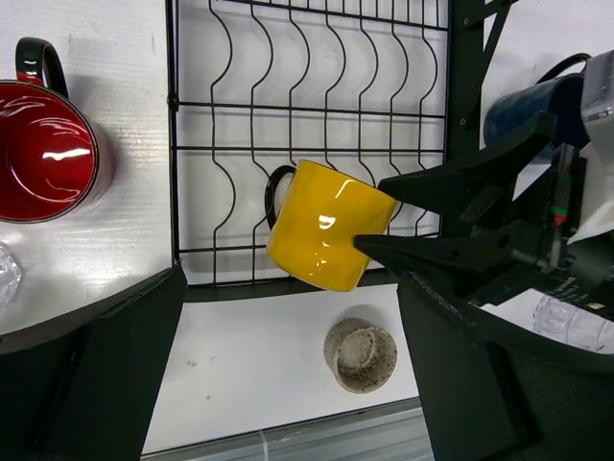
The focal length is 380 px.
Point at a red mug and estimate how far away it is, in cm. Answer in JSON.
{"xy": [56, 157], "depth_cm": 31.0}
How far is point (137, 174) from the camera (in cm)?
33.4
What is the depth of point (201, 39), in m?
0.338
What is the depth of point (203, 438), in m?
0.380
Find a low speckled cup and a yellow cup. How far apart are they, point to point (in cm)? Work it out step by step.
Low speckled cup: at (359, 350), depth ≈ 41.9 cm
Yellow cup: at (329, 206), depth ≈ 27.4 cm
Difference in the image plane ≈ 15.5 cm
Depth difference = 41.9 - 27.4 = 14.5 cm
Total distance = √(difference in the image plane² + depth difference²) = √(15.5² + 14.5²) = 21.2 cm
